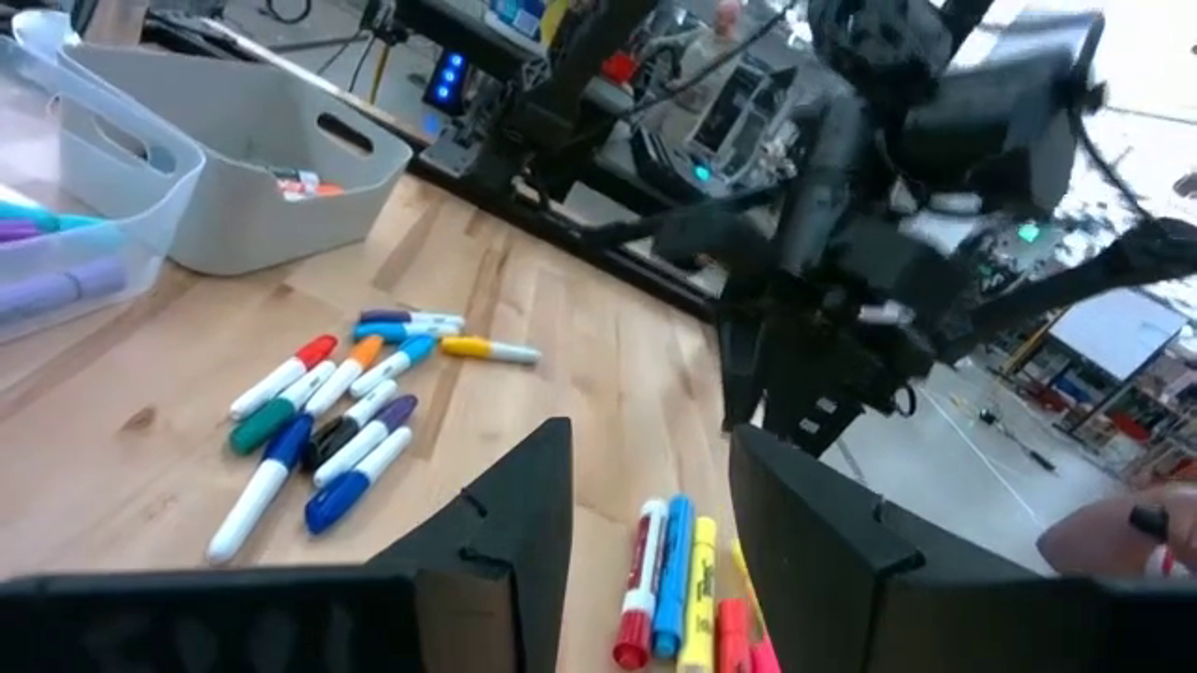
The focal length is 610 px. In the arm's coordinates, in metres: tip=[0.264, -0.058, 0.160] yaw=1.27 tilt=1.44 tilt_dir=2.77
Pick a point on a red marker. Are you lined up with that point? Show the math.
Red marker: at (629, 623)
Where the gripper would land if it went straight down: below the picture
Error right in the picture ≈ 0.102 m
Error up in the picture ≈ 0.116 m
Picture right, in the arm's axes = (cos(yaw), sin(yaw)) = (cos(1.27), sin(1.27)) = (0.296, 0.955)
Picture up, in the arm's axes = (-sin(yaw), cos(yaw)) = (-0.955, 0.296)
Move = error right * picture right + error up * picture up = 0.102 * (0.296, 0.955) + 0.116 * (-0.955, 0.296) = (-0.081, 0.132) m
Goal = tip + move = (0.264, -0.058) + (-0.081, 0.132) = (0.183, 0.074) m
Length of the move = sqrt((-0.081)^2 + 0.132^2) = 0.155 m
Lined up (within 0.02 m)? 0.155 >= 0.02, so no
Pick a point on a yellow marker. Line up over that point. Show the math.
Yellow marker: at (700, 619)
Where the gripper would land if it went straight down: below the picture
Error right in the picture ≈ 0.142 m
Error up in the picture ≈ 0.128 m
Picture right, in the arm's axes = (cos(yaw), sin(yaw)) = (cos(1.27), sin(1.27)) = (0.296, 0.955)
Picture up, in the arm's axes = (-sin(yaw), cos(yaw)) = (-0.955, 0.296)
Move = error right * picture right + error up * picture up = 0.142 * (0.296, 0.955) + 0.128 * (-0.955, 0.296) = (-0.080, 0.173) m
Goal = tip + move = (0.264, -0.058) + (-0.080, 0.173) = (0.184, 0.115) m
Length of the move = sqrt((-0.080)^2 + 0.173^2) = 0.191 m
Lined up to begin with (within 0.02 m)? 0.191 >= 0.02, so no
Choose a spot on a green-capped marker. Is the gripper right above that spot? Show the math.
Green-capped marker: at (268, 419)
Where the gripper would land if it went straight down: below the picture
Error right in the picture ≈ -0.103 m
Error up in the picture ≈ 0.157 m
Picture right, in the arm's axes = (cos(yaw), sin(yaw)) = (cos(1.27), sin(1.27)) = (0.296, 0.955)
Picture up, in the arm's axes = (-sin(yaw), cos(yaw)) = (-0.955, 0.296)
Move = error right * picture right + error up * picture up = -0.103 * (0.296, 0.955) + 0.157 * (-0.955, 0.296) = (-0.180, -0.052) m
Goal = tip + move = (0.264, -0.058) + (-0.180, -0.052) = (0.084, -0.110) m
Length of the move = sqrt((-0.180)^2 + (-0.052)^2) = 0.187 m
Lined up (within 0.02 m)? 0.187 >= 0.02, so no
